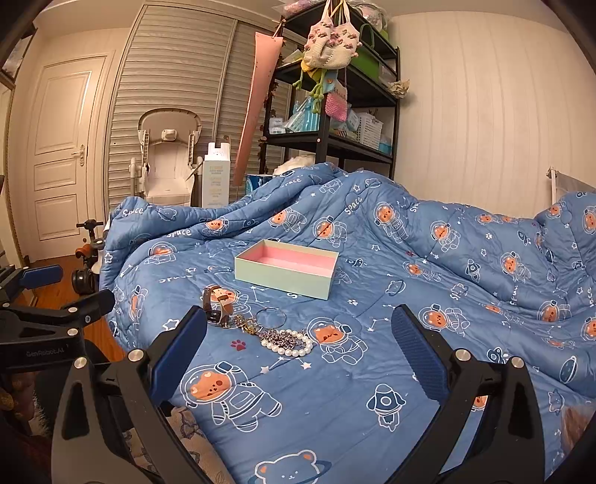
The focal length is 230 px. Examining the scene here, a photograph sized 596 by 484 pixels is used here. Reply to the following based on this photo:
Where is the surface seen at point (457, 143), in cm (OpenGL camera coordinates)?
(102.7, 62.2, -110.9)

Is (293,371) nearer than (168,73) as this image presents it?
Yes

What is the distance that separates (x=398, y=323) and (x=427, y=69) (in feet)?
6.052

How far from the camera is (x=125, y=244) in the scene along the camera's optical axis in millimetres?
480

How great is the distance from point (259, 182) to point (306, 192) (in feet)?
0.802

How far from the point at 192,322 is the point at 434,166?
160.9cm

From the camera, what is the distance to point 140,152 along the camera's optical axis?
1287 millimetres

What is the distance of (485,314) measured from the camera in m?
0.339

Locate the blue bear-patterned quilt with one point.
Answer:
[410,372]

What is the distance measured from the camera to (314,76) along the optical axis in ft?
2.860

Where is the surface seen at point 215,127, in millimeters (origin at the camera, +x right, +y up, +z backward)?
(-669, 915, -1621)

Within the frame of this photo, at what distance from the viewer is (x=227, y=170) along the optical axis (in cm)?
88.4

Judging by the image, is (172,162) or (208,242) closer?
(208,242)

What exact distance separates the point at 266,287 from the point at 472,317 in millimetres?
432

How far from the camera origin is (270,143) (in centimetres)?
125.7

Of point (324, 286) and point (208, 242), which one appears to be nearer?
point (324, 286)

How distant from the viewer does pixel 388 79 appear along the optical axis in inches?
47.83

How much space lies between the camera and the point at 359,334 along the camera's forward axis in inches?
13.42
